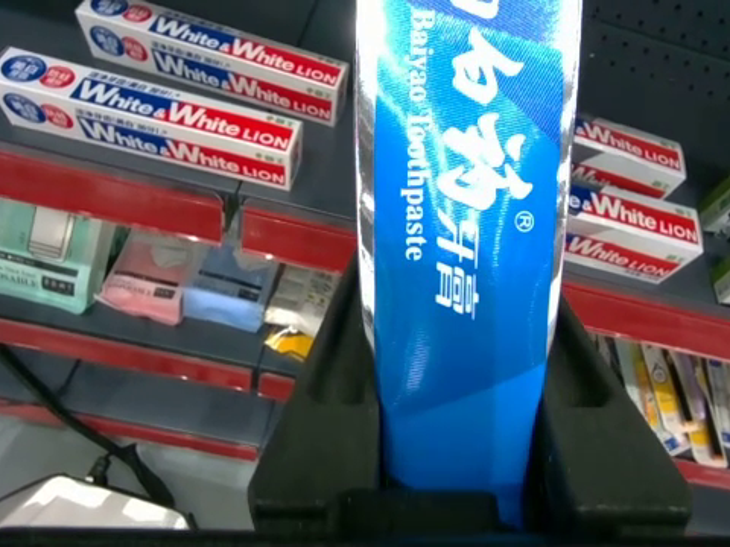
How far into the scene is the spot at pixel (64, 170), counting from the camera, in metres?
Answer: About 0.389 m.
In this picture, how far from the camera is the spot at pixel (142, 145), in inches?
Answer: Estimated at 15.3 in.
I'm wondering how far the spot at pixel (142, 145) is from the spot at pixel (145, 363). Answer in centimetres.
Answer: Estimated: 47.3 cm.
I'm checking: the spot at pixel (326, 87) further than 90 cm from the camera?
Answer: No.
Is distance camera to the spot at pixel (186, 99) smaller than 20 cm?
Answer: No.
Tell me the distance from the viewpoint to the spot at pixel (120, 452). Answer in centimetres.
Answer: The spot at pixel (120, 452) sits about 110.2 cm away.
